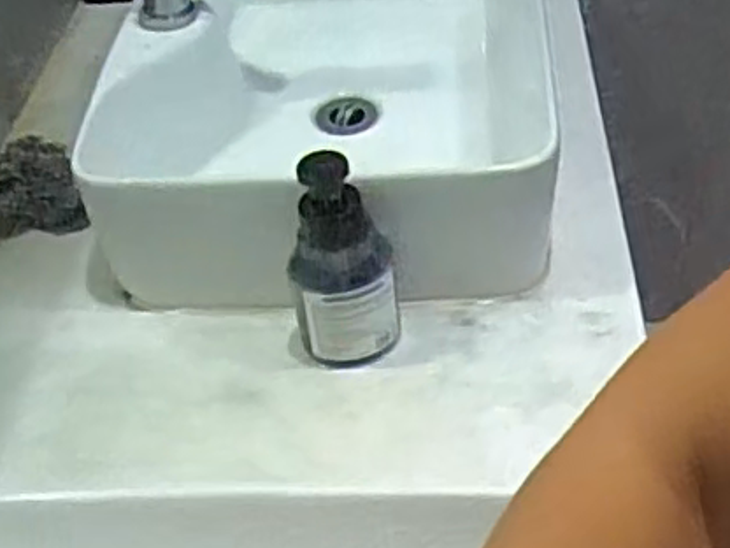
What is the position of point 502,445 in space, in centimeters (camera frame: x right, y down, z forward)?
(9.4, 11.7, 68.7)

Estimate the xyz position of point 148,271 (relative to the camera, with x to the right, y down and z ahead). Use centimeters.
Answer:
(-17.3, -0.2, 79.5)

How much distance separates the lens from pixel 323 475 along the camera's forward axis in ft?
2.247

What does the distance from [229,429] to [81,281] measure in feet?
0.694

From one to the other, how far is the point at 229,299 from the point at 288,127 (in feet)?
0.690

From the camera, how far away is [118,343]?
31.22 inches

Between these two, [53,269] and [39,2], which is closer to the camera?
[53,269]

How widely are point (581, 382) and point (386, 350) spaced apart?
0.144m

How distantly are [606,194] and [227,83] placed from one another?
0.363 metres

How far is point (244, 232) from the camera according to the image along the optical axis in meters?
0.745

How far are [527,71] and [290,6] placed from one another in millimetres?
254

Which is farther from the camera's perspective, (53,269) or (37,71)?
(37,71)

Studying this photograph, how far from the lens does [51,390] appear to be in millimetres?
769

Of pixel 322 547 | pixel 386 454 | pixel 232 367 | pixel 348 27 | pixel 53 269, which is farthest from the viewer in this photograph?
pixel 348 27

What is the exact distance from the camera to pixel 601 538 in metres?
0.333

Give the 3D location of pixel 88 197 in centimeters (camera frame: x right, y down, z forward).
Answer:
(-21.3, -5.9, 76.6)

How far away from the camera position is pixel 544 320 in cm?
76.5

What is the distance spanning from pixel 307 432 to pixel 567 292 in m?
0.236

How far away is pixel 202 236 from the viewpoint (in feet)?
2.469

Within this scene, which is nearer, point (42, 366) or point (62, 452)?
point (62, 452)

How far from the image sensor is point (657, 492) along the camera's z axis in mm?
328

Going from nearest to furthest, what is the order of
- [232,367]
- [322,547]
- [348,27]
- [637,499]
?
[637,499]
[322,547]
[232,367]
[348,27]

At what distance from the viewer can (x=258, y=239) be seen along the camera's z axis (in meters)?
0.748
